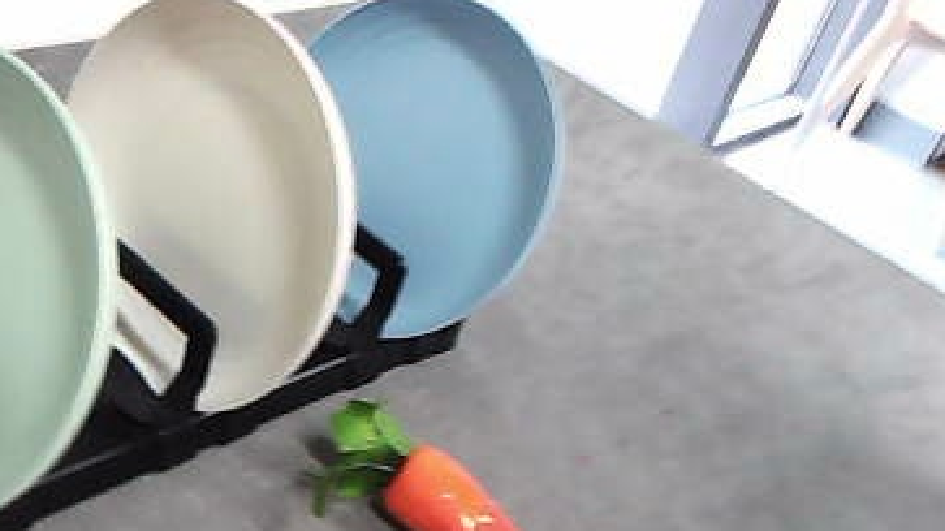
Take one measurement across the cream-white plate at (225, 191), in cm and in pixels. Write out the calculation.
Physical size ~ 19.3 cm
Edges: (146, 3), (312, 351)
Apparent size = sqrt((312 - 146)**2 + (351 - 3)**2) = 386 px
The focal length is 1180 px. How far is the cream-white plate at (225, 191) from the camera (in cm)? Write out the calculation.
Depth = focal length * physical size / apparent size = 1180 * 19.3 / 386 = 59.0 cm
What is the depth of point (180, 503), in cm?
57.5
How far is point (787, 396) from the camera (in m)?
0.773
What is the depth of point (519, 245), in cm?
65.6
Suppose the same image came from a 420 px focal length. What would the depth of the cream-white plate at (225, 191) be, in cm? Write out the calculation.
Depth = focal length * physical size / apparent size = 420 * 19.3 / 386 = 21.0 cm
